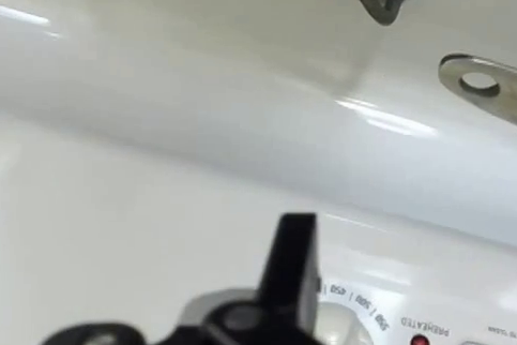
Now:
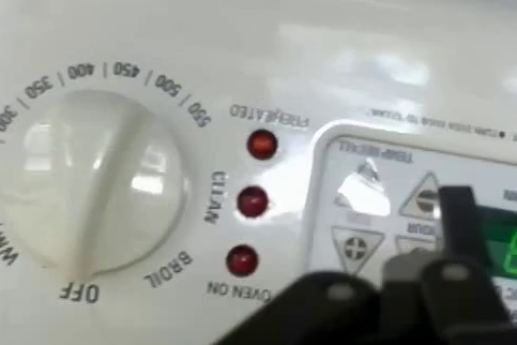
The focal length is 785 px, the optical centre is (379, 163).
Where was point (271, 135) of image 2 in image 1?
[425, 339]
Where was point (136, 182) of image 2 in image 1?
out of view
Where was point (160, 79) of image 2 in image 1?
[358, 298]
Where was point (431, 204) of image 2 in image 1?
out of view
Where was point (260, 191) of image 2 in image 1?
out of view
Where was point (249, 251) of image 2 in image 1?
out of view
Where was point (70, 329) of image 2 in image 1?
out of view
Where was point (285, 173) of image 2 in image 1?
out of view
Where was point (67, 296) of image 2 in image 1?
out of view
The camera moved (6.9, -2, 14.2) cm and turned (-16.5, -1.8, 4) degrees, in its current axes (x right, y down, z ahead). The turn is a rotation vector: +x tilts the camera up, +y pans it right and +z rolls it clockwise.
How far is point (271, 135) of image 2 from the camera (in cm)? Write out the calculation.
Match in image 1: (425, 339)
Lens distortion: small
Without the rotation = (425, 339) rotated by (16.5, 1.8, -4) degrees = (453, 106)
Disparity in x = 453 - 271 = 182 px
Pixels from centre = 453 - 379 = 74 px
Depth = (focal length · move right - pixels from centre · move ahead) / disparity = (785 · 6.9 - 74 · 14.2) / 182 = (5416.5 - 1050.8) / 182 = 4365.7 / 182 = 24.0 cm
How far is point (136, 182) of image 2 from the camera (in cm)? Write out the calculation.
Match in image 1: out of view, so can't triangulate
Estimated depth ≈ 22.3 cm
